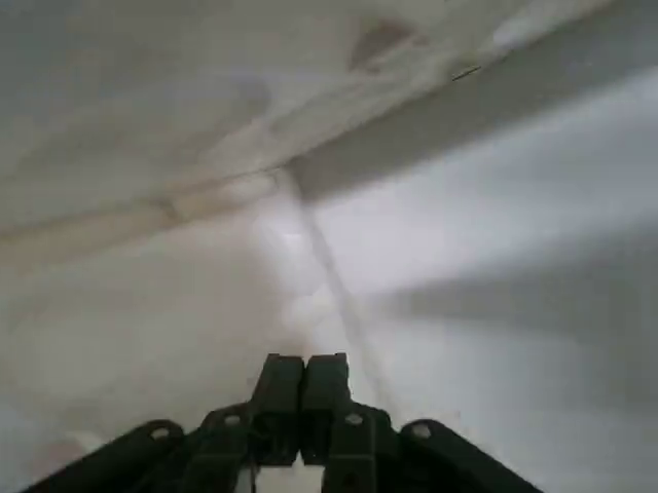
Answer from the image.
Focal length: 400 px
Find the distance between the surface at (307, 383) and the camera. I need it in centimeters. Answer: 11.6 cm
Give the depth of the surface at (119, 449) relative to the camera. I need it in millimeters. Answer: 87 mm
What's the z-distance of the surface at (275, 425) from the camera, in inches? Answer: 4.0 in
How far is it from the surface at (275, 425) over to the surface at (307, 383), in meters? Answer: 0.017 m
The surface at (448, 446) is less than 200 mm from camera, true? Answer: Yes
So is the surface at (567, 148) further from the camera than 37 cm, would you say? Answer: No
